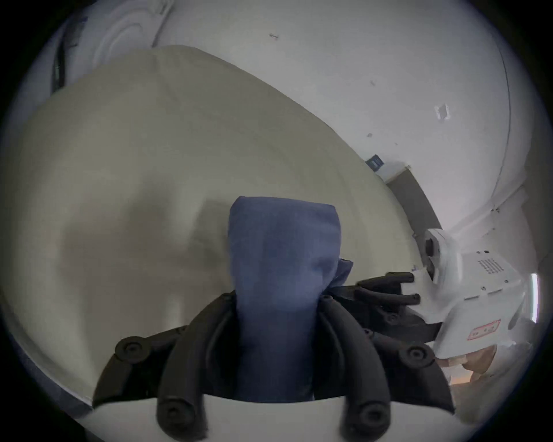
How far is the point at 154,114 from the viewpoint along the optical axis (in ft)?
0.542

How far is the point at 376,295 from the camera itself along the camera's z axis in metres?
0.115

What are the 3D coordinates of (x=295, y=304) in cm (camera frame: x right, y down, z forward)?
(1.0, 4.6, 8.3)

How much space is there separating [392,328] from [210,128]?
33.7 cm

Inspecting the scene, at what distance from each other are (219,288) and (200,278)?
2.0 cm

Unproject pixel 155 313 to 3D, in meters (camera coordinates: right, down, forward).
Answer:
(-0.096, 0.073, 0.093)

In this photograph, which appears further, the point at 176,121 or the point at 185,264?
the point at 176,121

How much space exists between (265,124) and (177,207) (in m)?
0.300

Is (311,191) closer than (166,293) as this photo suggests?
No

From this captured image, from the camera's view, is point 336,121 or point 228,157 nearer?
point 228,157

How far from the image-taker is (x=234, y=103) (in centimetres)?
31.1

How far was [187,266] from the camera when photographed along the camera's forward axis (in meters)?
0.130

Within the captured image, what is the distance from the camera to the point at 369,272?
0.338 meters

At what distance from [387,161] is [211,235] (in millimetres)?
1697

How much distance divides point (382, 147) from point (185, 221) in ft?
5.123

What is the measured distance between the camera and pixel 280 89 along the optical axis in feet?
2.548

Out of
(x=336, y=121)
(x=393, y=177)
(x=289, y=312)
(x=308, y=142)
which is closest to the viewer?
(x=289, y=312)

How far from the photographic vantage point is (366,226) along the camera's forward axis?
0.441 metres

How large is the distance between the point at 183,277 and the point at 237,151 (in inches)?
7.75

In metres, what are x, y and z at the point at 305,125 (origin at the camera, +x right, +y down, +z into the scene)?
(0.110, -0.373, 0.557)

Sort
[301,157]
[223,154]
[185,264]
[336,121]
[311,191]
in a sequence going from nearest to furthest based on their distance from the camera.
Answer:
[185,264]
[223,154]
[311,191]
[301,157]
[336,121]

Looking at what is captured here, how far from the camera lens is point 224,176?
0.657 ft

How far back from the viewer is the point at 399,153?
1.161 meters
